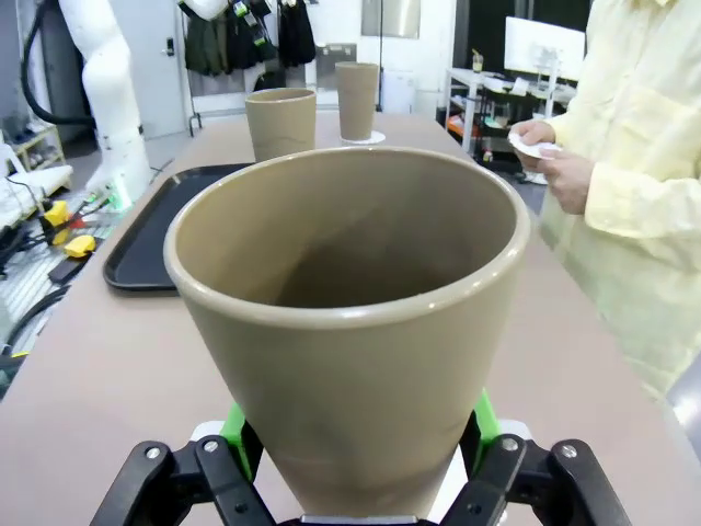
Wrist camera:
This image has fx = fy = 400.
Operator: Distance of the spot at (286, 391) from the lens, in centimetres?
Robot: The spot at (286, 391) sits about 7.2 cm away.
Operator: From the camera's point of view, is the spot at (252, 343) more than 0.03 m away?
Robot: Yep.
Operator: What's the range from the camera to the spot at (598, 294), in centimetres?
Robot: I'd say 53.3 cm.
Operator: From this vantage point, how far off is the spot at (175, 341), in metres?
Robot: Maybe 0.337 m.
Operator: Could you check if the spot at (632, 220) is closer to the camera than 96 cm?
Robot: Yep.
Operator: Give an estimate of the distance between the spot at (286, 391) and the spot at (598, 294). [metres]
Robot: I'd say 0.605 m.
